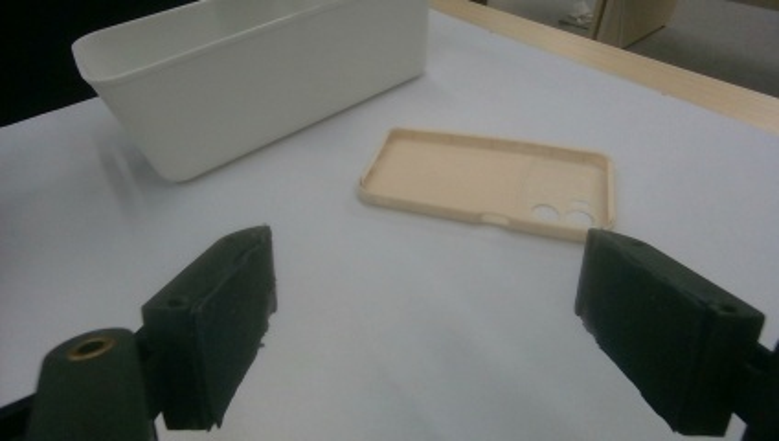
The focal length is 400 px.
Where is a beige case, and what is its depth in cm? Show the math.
Pixel: (522, 186)
Endpoints: (373, 161), (612, 201)
Size in the image = sqrt((612 - 373)^2 + (201 - 161)^2) = 242 px
Real size: about 17.0 cm
Depth = focal length * real size / size in the image = 400 * 17.0 / 242 = 28.1 cm
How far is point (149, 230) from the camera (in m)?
0.28
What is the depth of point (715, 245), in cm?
23.4
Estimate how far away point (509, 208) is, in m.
0.27
